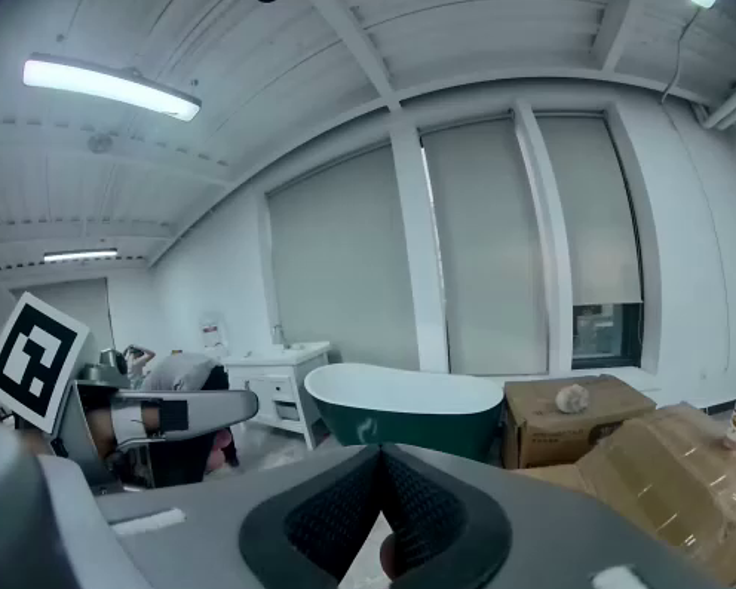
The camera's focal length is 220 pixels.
viewer distance to the point at (270, 358) - 1.72 metres
range to the point at (385, 147) - 1.97 metres
closer to camera (the point at (515, 432) vs the point at (269, 402)) - the point at (515, 432)
